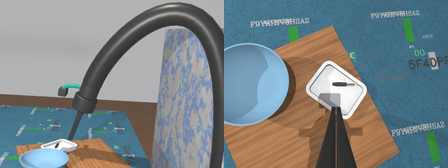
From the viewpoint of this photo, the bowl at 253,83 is 18cm away.
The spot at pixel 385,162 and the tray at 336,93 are 18cm apart.
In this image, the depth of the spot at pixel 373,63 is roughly 21cm.
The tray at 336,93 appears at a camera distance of 19cm.
